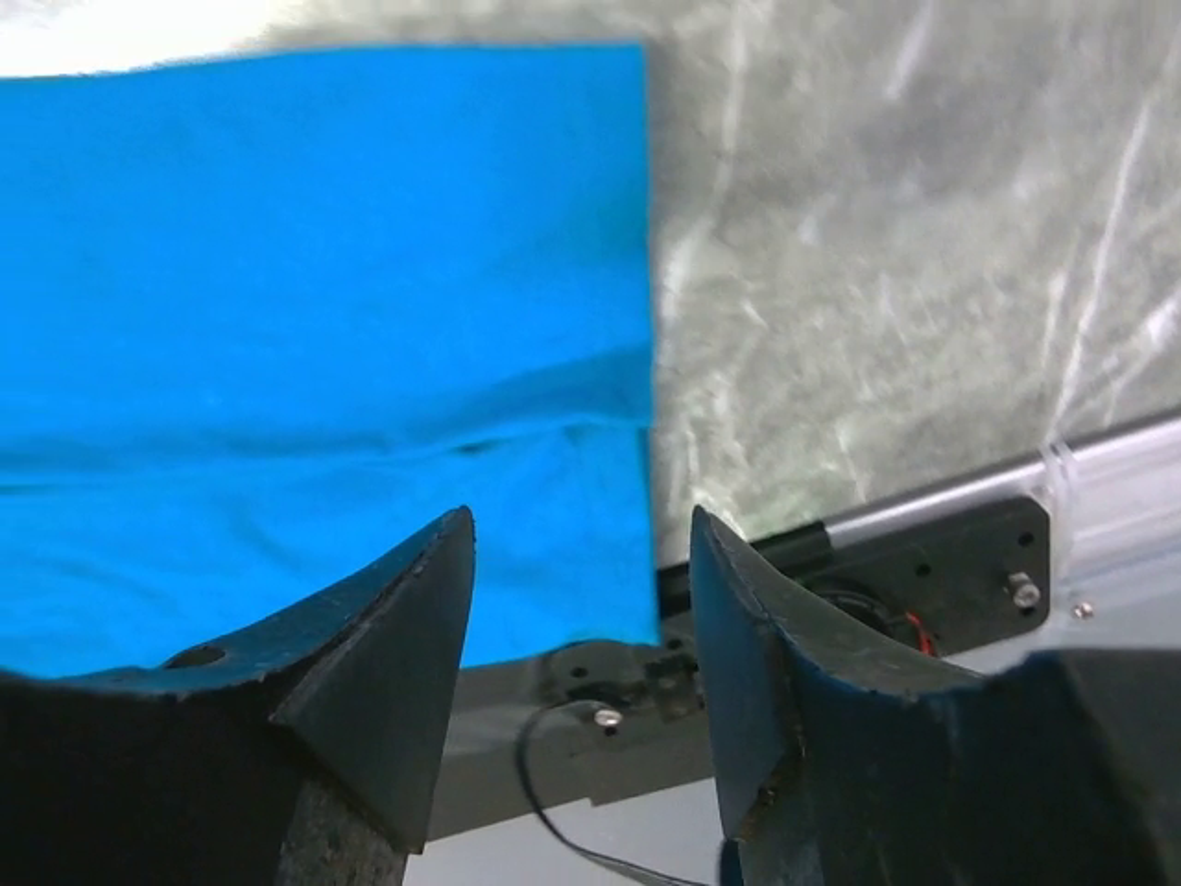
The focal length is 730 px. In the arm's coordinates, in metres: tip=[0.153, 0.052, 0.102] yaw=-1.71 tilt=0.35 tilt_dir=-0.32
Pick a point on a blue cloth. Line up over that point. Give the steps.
Blue cloth: pixel (325, 294)
Where the gripper would land: (572, 350)
Error right in the image ≈ -0.072 m
Error up in the image ≈ 0.021 m
Image right, in the arm's axes = (cos(yaw), sin(yaw)) = (cos(-1.71), sin(-1.71)) = (-0.139, -0.990)
Image up, in the arm's axes = (-sin(yaw), cos(yaw)) = (0.990, -0.139)
Move = error right · image right + error up · image up = -0.072 · (-0.139, -0.990) + 0.021 · (0.990, -0.139) = (0.031, 0.068) m
Goal = tip + move = (0.153, 0.052) + (0.031, 0.068) = (0.184, 0.120) m
Distance to move = √(0.031² + 0.068²) = 0.075 m
Lined up to begin with (within 0.02 m)? 0.075 ≥ 0.02, so no
